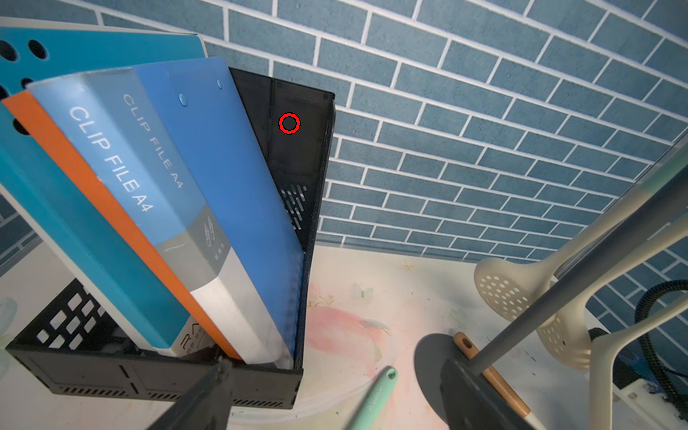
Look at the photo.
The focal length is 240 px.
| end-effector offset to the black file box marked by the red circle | Left by 6.6 cm, up by 6.0 cm, forward by 31.0 cm. |
